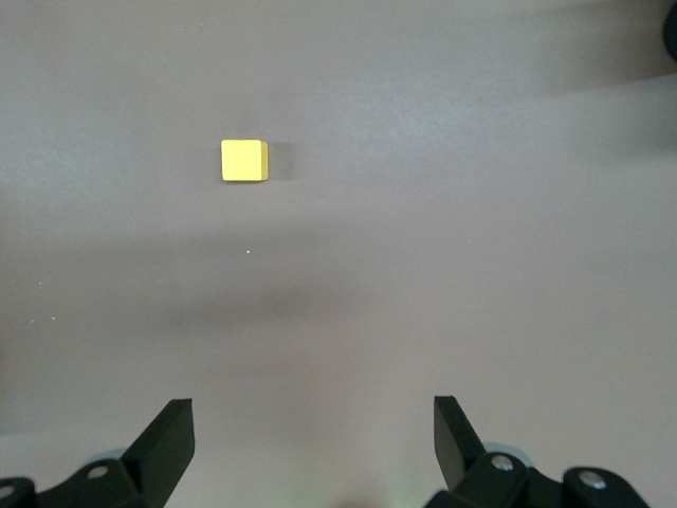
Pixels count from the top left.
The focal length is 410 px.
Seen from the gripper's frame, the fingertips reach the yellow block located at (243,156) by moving 106 mm left, 142 mm up and 360 mm forward.
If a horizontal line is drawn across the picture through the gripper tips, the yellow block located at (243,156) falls above it.
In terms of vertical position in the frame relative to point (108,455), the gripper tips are further up.
